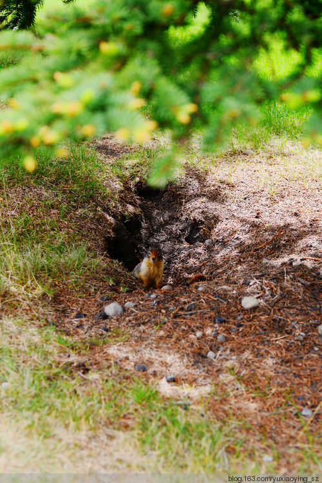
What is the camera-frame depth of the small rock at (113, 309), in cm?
313.7
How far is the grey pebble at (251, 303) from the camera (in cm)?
306.8
